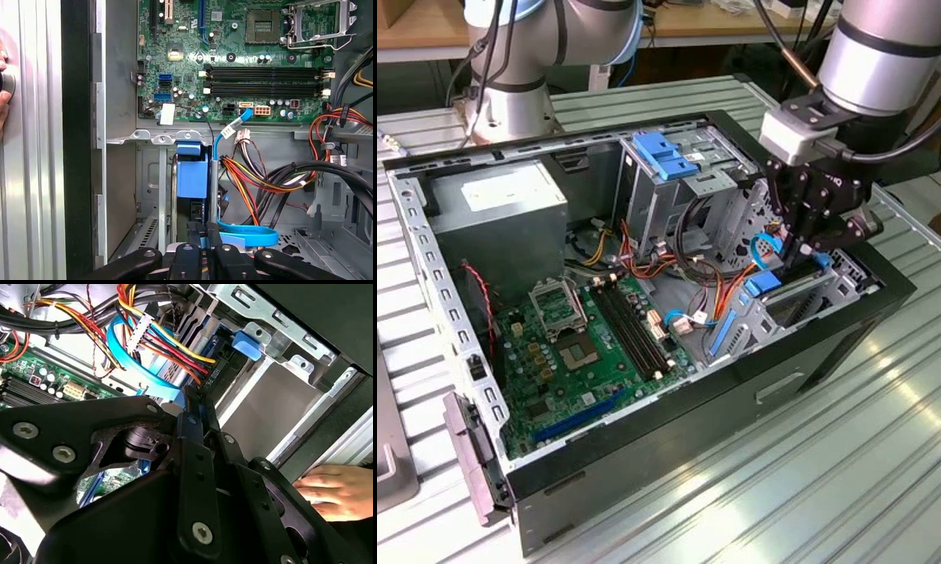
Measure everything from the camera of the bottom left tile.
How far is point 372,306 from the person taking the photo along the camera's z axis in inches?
5.18

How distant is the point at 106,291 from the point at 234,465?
236 mm

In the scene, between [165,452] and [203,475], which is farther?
[165,452]

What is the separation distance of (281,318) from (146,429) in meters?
0.089

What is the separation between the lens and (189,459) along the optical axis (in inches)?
3.60

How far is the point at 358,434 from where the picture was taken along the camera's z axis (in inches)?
15.65

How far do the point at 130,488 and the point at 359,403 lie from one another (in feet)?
0.483

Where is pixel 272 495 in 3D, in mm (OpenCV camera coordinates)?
(37, 31, 114)

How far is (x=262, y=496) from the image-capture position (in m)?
0.091

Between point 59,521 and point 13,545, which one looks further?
point 13,545

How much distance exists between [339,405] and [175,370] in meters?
0.106

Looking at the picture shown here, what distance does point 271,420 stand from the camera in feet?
0.744

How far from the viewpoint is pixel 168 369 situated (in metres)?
0.205

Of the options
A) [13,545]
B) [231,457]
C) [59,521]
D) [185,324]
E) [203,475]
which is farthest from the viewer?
[13,545]

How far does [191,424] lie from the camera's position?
0.385ft

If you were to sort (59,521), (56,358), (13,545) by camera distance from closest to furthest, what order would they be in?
(59,521) < (56,358) < (13,545)

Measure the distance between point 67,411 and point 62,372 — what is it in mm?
227

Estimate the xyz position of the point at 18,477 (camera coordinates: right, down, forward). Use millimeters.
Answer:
(-44, 14, 66)

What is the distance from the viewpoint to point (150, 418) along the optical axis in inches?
4.22

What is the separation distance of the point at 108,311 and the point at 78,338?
80mm

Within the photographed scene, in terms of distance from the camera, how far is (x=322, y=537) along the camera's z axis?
0.293ft

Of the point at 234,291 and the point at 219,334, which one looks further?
the point at 219,334

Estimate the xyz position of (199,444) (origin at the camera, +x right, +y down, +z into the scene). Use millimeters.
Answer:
(5, 8, 106)
